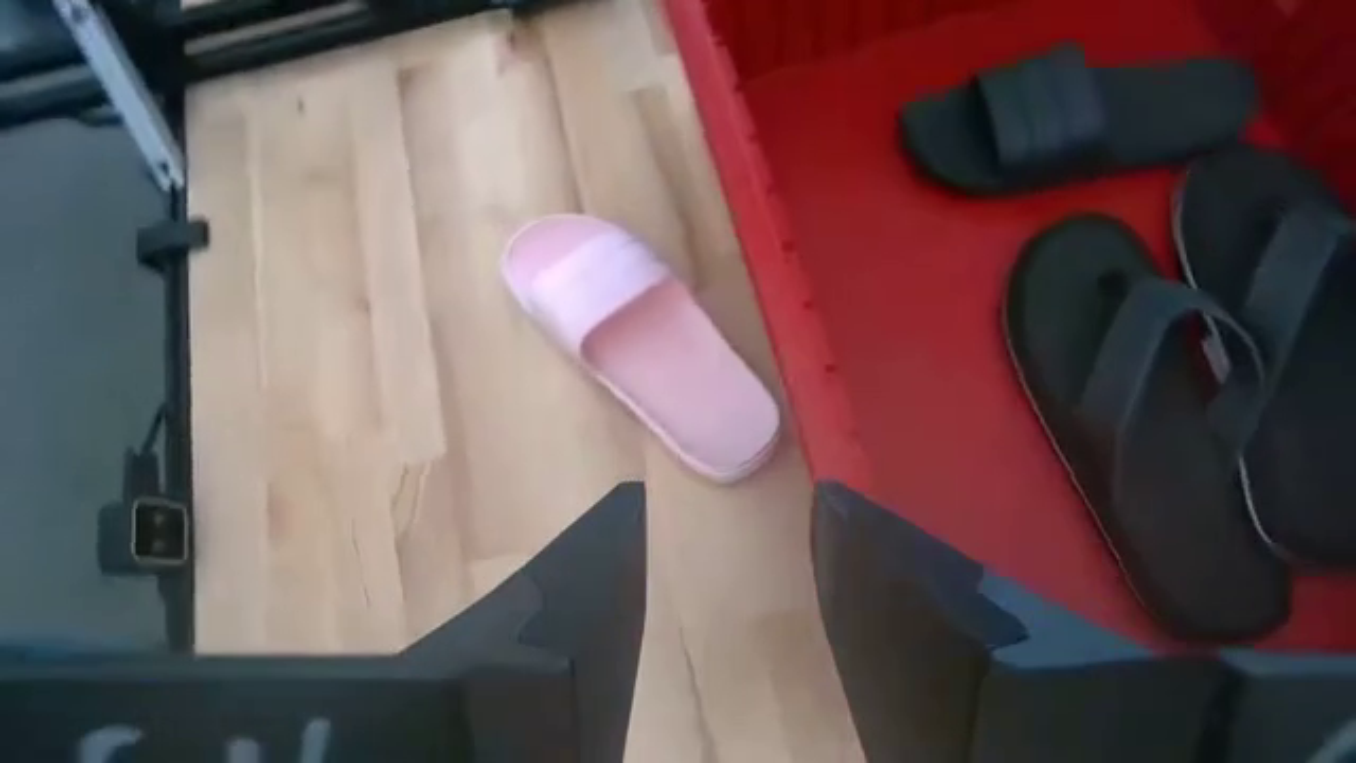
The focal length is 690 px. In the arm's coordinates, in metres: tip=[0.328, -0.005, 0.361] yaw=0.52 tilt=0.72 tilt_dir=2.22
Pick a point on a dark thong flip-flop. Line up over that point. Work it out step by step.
Dark thong flip-flop: at (1147, 435)
Spot straight below the gripper: (753, 607)
Offset right in the picture: about 0.249 m
Offset up in the picture: about 0.099 m
Picture right, in the arm's axes = (cos(yaw), sin(yaw)) = (cos(0.52), sin(0.52)) = (0.868, 0.497)
Picture up, in the arm's axes = (-sin(yaw), cos(yaw)) = (-0.497, 0.868)
Move = offset right * picture right + offset up * picture up = 0.249 * (0.868, 0.497) + 0.099 * (-0.497, 0.868) = (0.167, 0.210) m
New position = tip + move = (0.328, -0.005) + (0.167, 0.210) = (0.495, 0.205) m
Distance to move = sqrt(0.167^2 + 0.210^2) = 0.268 m
Already lined up (within 0.02 m)? 0.268 >= 0.02, so no
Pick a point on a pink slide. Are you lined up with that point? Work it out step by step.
Pink slide: at (600, 293)
Spot straight below the gripper: (753, 607)
Offset right in the picture: about -0.096 m
Offset up in the picture: about 0.201 m
Picture right, in the arm's axes = (cos(yaw), sin(yaw)) = (cos(0.52), sin(0.52)) = (0.868, 0.497)
Picture up, in the arm's axes = (-sin(yaw), cos(yaw)) = (-0.497, 0.868)
Move = offset right * picture right + offset up * picture up = -0.096 * (0.868, 0.497) + 0.201 * (-0.497, 0.868) = (-0.183, 0.127) m
New position = tip + move = (0.328, -0.005) + (-0.183, 0.127) = (0.145, 0.122) m
Distance to move = sqrt((-0.183)^2 + 0.127^2) = 0.223 m
Lined up (within 0.02 m)? 0.223 >= 0.02, so no
